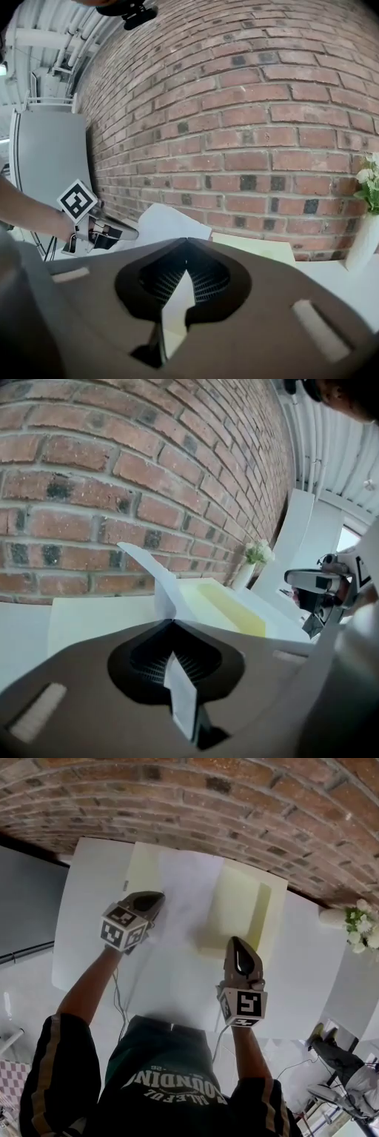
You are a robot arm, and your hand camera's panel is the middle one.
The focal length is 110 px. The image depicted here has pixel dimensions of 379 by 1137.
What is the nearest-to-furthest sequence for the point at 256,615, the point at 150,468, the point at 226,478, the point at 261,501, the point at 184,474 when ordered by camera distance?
the point at 150,468
the point at 184,474
the point at 226,478
the point at 256,615
the point at 261,501

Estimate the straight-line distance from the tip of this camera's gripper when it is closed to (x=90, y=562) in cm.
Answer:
19.6

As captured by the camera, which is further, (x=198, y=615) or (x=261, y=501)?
(x=261, y=501)

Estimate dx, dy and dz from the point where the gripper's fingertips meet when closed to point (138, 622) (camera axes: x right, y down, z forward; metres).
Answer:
(-0.101, 0.066, 0.101)

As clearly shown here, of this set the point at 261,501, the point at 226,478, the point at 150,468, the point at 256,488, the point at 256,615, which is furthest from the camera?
the point at 261,501

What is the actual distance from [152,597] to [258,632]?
0.36 metres

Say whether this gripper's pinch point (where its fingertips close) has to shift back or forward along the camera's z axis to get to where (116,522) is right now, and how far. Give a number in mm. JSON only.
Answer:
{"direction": "forward", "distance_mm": 54}

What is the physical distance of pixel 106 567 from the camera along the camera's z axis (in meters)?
0.19

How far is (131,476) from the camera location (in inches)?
5.58

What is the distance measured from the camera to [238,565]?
70.9cm

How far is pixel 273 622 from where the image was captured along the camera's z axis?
0.47m

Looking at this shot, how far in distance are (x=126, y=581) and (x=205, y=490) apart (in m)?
0.30

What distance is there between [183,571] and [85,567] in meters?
0.27

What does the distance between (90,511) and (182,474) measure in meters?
0.20

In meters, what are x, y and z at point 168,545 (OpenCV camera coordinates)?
(-0.052, -0.058, 0.268)

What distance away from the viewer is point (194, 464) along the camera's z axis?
7.89 inches

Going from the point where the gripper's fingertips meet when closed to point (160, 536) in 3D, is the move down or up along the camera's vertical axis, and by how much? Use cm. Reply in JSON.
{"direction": "up", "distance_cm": 12.5}

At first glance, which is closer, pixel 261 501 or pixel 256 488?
pixel 256 488

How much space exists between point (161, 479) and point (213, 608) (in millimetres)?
402

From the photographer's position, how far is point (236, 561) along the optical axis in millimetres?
647

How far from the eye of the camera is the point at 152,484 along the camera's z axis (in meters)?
0.17

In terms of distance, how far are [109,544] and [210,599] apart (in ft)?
1.22

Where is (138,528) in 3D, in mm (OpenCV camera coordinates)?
(-100, -79, 198)

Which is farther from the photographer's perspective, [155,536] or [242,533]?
[242,533]

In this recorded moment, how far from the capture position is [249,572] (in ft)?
2.00

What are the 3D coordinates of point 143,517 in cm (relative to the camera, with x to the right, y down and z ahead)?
(-8.7, -10.2, 19.5)

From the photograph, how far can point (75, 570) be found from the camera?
146 mm
